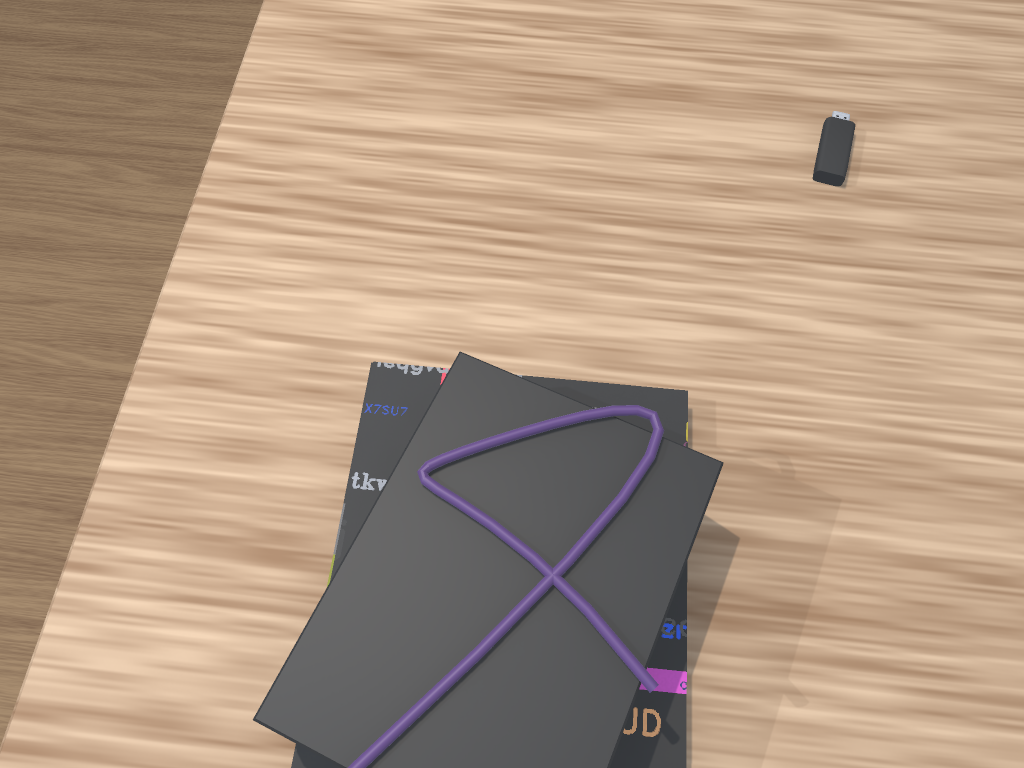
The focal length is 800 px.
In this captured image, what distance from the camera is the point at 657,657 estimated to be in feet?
0.882

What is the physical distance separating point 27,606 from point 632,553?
1.009 metres

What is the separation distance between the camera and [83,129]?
133.1 centimetres

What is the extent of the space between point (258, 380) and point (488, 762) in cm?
17.7

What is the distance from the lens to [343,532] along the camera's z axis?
28.6 cm

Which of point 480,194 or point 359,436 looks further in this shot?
point 480,194

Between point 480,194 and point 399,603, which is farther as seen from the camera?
point 480,194

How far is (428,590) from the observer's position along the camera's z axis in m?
0.241

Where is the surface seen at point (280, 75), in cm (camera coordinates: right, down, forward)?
(-11.5, -15.3, 39.9)

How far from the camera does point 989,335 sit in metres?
0.337

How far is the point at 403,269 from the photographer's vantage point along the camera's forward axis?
1.146 ft

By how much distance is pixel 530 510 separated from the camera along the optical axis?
0.252 m

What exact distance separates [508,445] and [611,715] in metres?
0.086

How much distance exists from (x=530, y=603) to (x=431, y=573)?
0.103 feet

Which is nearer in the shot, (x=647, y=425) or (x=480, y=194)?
(x=647, y=425)

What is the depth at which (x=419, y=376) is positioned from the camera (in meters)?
0.314

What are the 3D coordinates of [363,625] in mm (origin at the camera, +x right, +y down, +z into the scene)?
(-44, 71, 237)

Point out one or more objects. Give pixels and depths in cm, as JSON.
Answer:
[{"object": "box", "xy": [472, 579], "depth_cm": 24.3}]
